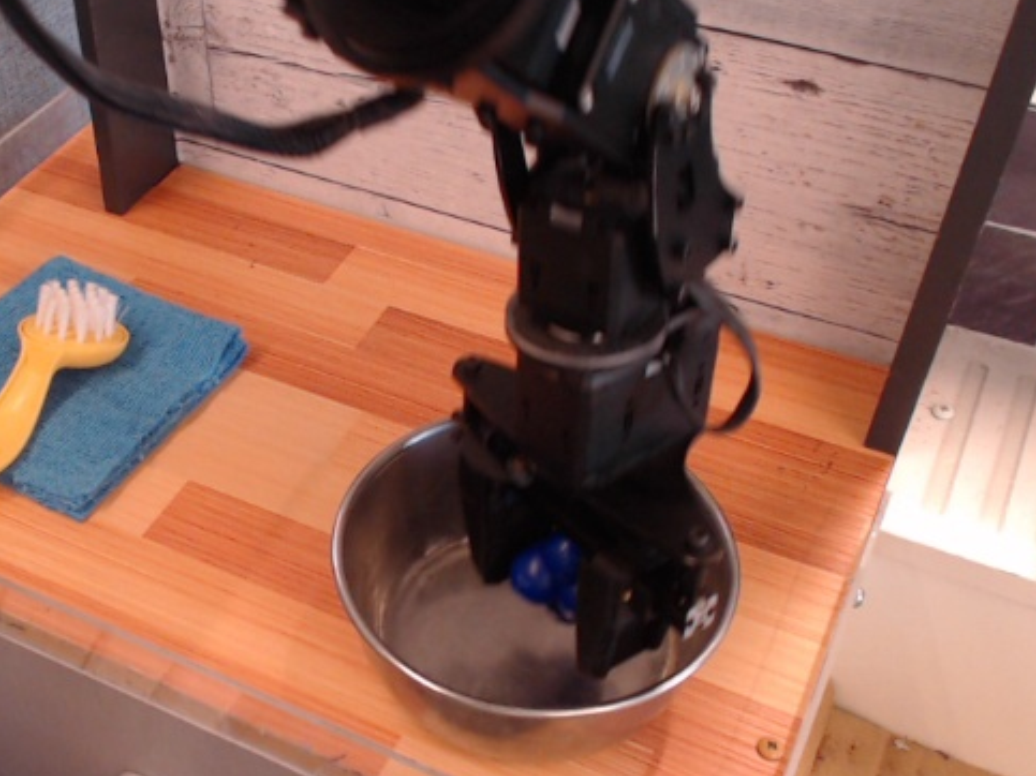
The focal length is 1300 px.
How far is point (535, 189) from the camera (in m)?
0.306
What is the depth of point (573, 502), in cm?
36.5
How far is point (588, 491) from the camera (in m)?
0.341
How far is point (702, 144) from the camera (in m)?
0.289
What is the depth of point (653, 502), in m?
0.337
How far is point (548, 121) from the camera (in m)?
0.248
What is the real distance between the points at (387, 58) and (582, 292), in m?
0.103
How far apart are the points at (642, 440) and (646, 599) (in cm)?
4.2
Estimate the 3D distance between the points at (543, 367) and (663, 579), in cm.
6.4
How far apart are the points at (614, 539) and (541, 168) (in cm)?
10.2
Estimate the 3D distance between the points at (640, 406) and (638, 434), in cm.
1.0
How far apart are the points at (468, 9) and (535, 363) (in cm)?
13.9
